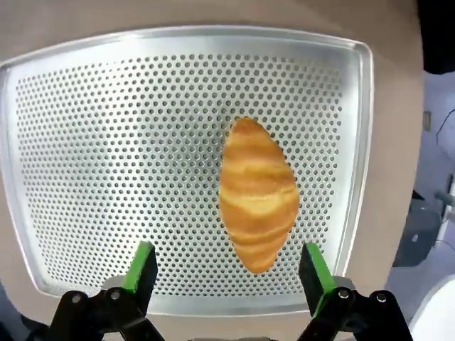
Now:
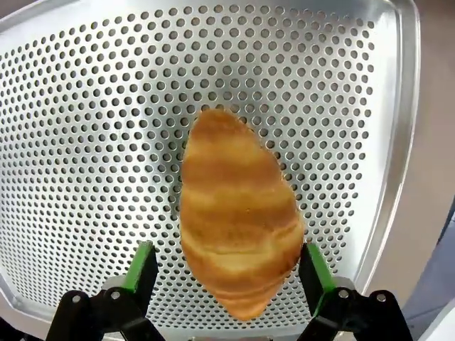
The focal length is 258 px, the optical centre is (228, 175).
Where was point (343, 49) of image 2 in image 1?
[320, 88]
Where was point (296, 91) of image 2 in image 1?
[288, 116]
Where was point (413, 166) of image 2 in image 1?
[374, 168]
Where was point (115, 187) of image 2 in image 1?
[161, 177]
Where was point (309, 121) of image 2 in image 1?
[296, 136]
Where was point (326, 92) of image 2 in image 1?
[308, 116]
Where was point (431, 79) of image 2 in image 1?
[385, 105]
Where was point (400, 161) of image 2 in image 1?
[362, 163]
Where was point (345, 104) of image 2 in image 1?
[321, 124]
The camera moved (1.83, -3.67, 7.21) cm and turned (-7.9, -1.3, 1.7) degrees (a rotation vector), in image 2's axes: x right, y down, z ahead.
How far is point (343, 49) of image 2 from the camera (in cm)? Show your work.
Same point in image 1: (320, 88)
Lens distortion: too large to triangulate
Depth ≈ 12.4 cm
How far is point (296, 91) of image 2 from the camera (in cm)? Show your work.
Same point in image 1: (288, 116)
Lens distortion: too large to triangulate
Depth ≈ 13.5 cm
